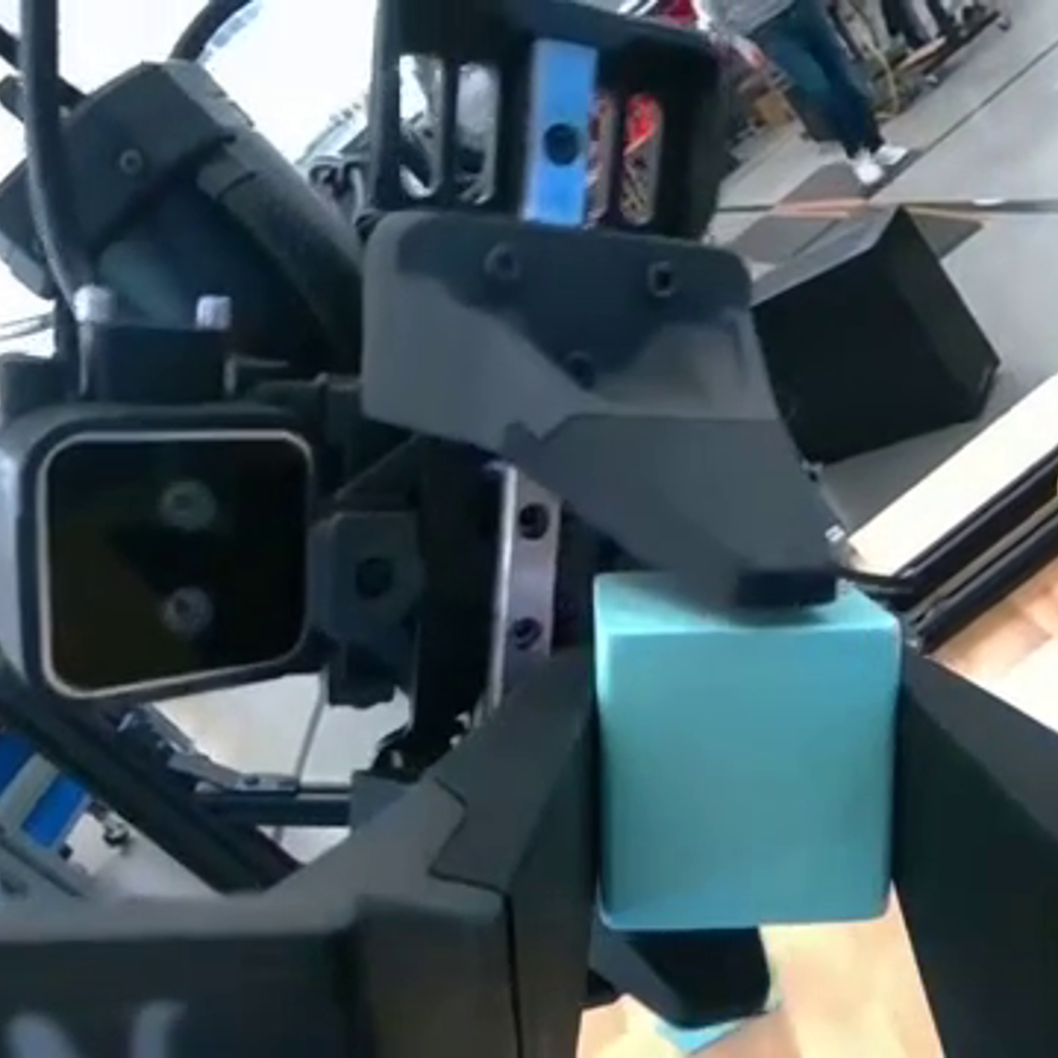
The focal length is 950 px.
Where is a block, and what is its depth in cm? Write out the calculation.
Pixel: (747, 695)
Opposite edges: (747, 615), (747, 927)
Span in the image = 927 - 615 = 312 px
Real span ≈ 3.2 cm
Depth = focal length · real span / span in the image = 950 · 3.2 / 312 = 9.7 cm
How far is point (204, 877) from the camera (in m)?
0.575
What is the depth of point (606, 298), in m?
0.135
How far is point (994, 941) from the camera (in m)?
0.072
